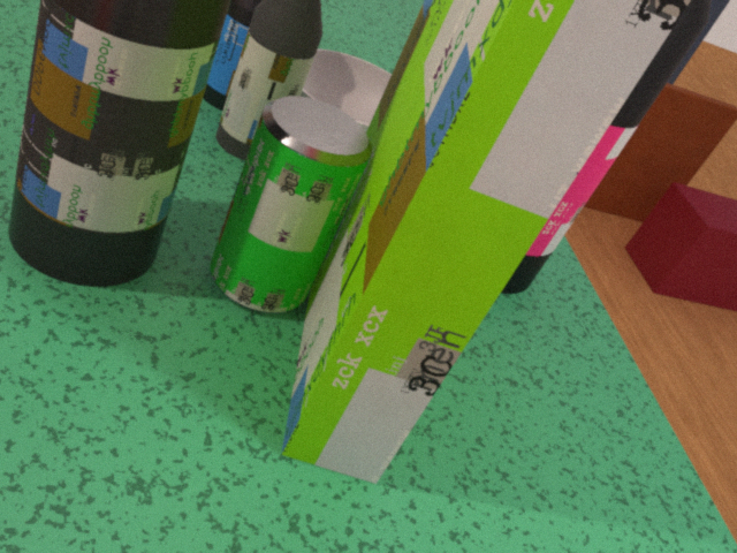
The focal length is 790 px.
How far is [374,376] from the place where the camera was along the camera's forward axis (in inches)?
14.87

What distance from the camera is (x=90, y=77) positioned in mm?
374

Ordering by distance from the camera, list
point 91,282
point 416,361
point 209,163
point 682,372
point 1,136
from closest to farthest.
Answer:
point 416,361 → point 91,282 → point 1,136 → point 209,163 → point 682,372

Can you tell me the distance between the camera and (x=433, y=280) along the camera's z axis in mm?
342

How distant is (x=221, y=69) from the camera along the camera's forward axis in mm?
646

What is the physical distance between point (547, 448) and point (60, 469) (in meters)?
0.29

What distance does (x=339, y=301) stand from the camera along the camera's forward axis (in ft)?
1.32

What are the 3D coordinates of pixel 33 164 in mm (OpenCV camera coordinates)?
(-176, -59, 413)

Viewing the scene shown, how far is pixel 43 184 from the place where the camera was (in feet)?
1.36

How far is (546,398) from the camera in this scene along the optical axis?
540mm

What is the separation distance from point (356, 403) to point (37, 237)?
202mm

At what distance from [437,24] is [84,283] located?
0.24m

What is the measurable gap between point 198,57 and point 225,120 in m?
0.23

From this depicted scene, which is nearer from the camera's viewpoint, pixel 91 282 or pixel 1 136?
pixel 91 282

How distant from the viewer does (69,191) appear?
413 mm

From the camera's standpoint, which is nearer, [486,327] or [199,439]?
[199,439]

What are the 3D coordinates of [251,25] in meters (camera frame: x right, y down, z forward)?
(-0.085, -0.182, 0.572)
